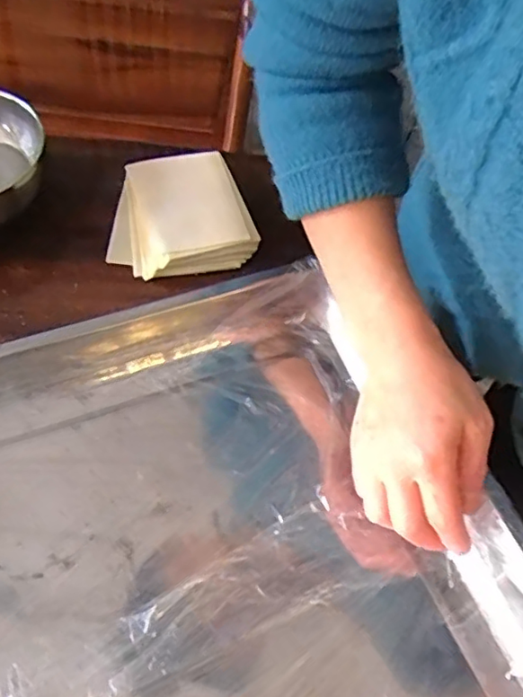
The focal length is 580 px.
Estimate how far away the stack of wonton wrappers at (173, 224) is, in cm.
51.7
